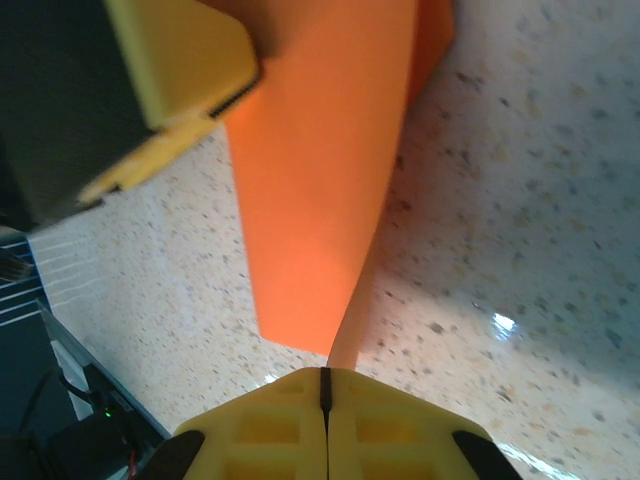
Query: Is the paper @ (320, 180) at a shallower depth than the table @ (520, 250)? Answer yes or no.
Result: No.
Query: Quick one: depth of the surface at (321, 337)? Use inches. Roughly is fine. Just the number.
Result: 6
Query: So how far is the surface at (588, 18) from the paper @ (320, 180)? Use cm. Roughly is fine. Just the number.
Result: 7
